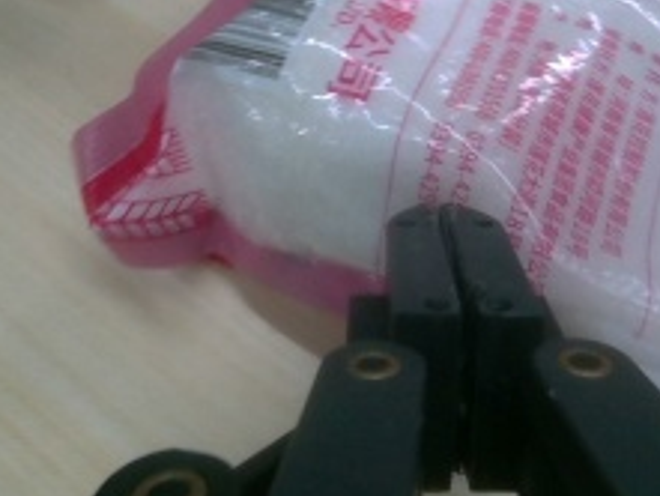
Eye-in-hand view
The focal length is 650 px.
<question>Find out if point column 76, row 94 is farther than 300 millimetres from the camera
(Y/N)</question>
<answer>N</answer>
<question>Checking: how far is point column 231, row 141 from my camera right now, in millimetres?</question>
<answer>113 millimetres</answer>
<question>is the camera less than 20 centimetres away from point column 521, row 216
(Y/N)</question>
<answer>Y</answer>
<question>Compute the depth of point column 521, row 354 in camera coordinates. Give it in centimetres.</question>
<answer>7.4 centimetres</answer>
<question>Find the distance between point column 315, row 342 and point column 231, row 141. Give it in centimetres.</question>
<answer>4.5 centimetres</answer>
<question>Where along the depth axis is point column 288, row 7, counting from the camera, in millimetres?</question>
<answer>101 millimetres</answer>
